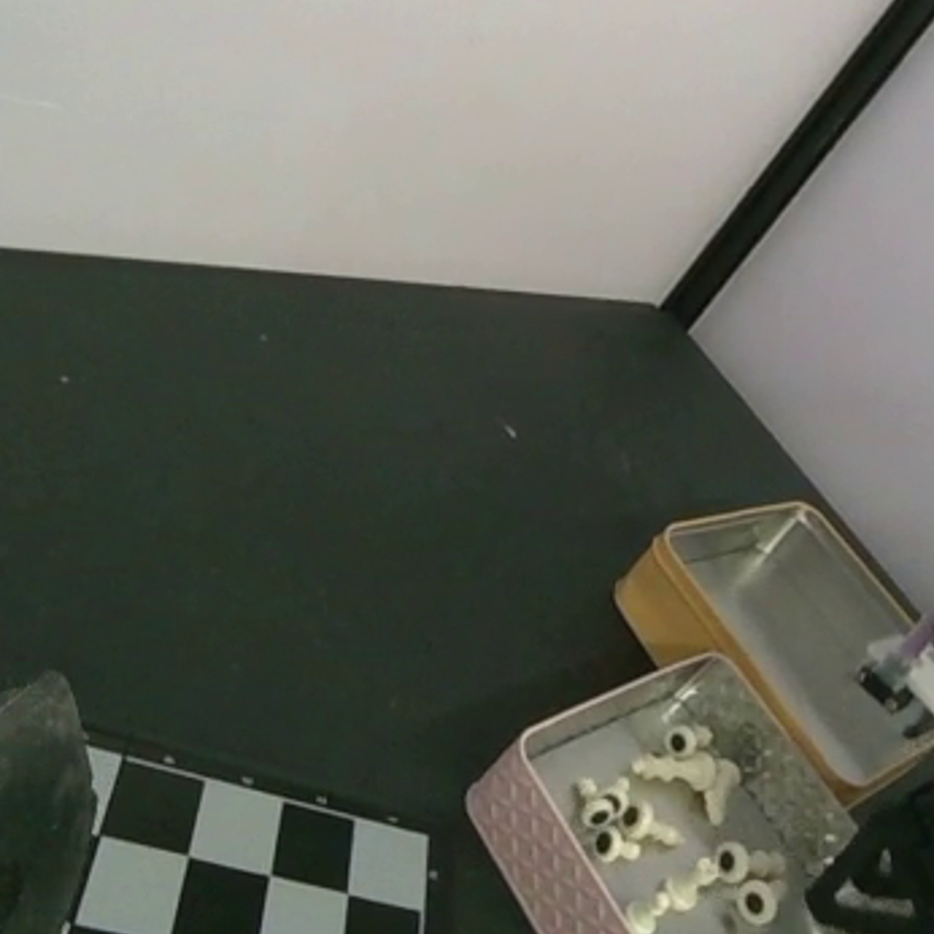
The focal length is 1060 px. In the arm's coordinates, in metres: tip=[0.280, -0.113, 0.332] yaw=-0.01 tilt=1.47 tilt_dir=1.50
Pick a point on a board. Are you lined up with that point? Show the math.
Board: pixel (249, 900)
Spot straight below the gripper: below the image
Gap right in the image ≈ 0.039 m
Gap up in the image ≈ 0.159 m
Image right, in the arm's axes = (cos(yaw), sin(yaw)) = (cos(-0.01), sin(-0.01)) = (1.000, -0.010)
Image up, in the arm's axes = (-sin(yaw), cos(yaw)) = (0.010, 1.000)
Move = gap right × image right + gap up × image up = 0.039 × (1.000, -0.010) + 0.159 × (0.010, 1.000) = (0.041, 0.159) m
New position = tip + move = (0.280, -0.113) + (0.041, 0.159) = (0.321, 0.046) m
Distance to move = √(0.041² + 0.159²) = 0.164 m
Lined up (within 0.02 m)? 0.164 ≥ 0.02, so no
